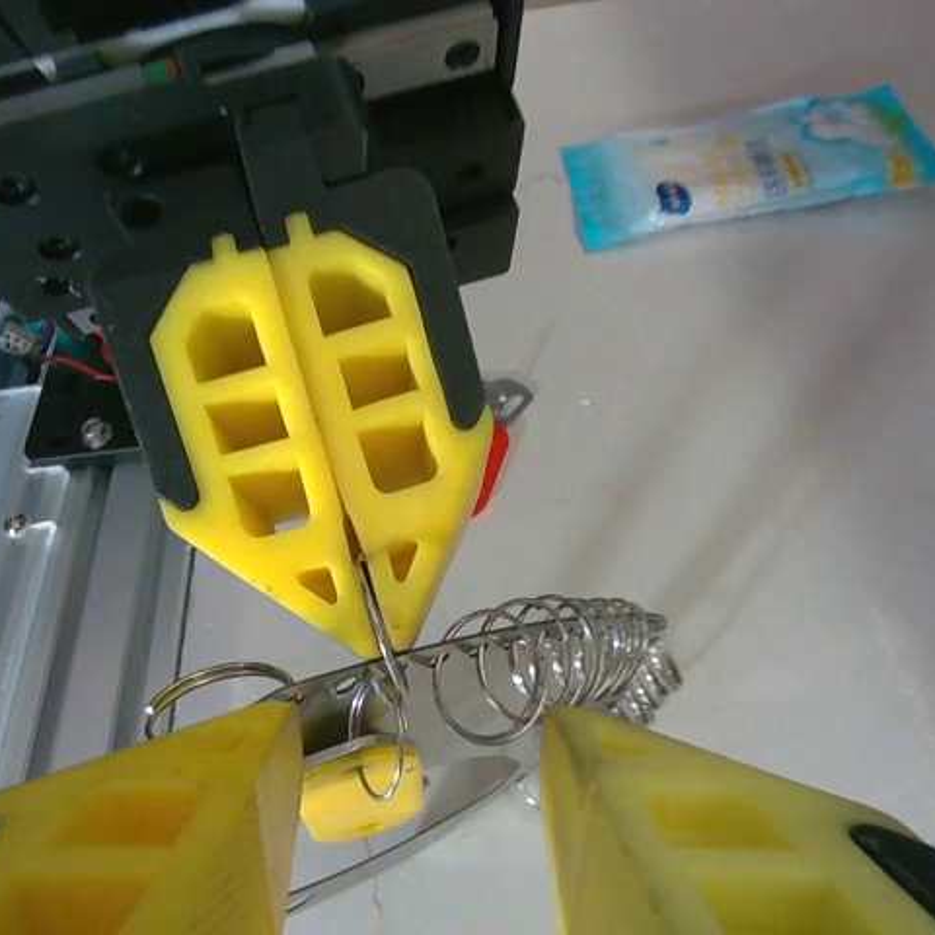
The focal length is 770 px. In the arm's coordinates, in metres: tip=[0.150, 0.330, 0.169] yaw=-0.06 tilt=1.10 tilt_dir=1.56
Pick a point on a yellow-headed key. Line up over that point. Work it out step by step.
Yellow-headed key: at (359, 795)
Going straight down, the gripper lands at: (435, 784)
Error right in the picture ≈ -0.011 m
Error up in the picture ≈ -0.002 m
Picture right, in the arm's axes = (cos(yaw), sin(yaw)) = (cos(-0.06), sin(-0.06)) = (0.998, -0.060)
Picture up, in the arm's axes = (-sin(yaw), cos(yaw)) = (0.060, 0.998)
Move = error right · picture right + error up · picture up = -0.011 · (0.998, -0.060) + (-0.002) · (0.060, 0.998) = (-0.011, -0.001) m
New position = tip + move = (0.150, 0.330) + (-0.011, -0.001) = (0.139, 0.329) m
Length of the move = √((-0.011)² + (-0.001)²) = 0.011 m
Lined up before the move (within 0.02 m)? 0.011 < 0.02, so yes
